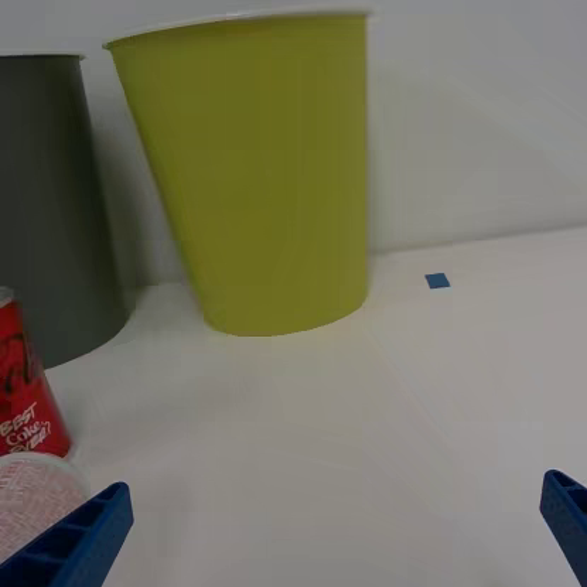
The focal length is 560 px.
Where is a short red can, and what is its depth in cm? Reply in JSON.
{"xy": [26, 385], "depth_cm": 30.1}
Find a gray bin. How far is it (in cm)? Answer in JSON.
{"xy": [50, 204], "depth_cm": 41.7}
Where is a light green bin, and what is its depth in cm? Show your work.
Location: (256, 170)
Edge pixels: (234, 20), (273, 335)
Size in the image = sqrt((273 - 234)**2 + (335 - 20)**2) = 317 px
Real size ~ 22.7 cm
Distance = focal length * real size / size in the image = 560 * 22.7 / 317 = 40.1 cm
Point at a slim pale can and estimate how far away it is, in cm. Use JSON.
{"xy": [28, 494], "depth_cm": 22.9}
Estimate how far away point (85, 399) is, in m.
0.400
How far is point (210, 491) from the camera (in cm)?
29.5
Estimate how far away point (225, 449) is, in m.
0.328
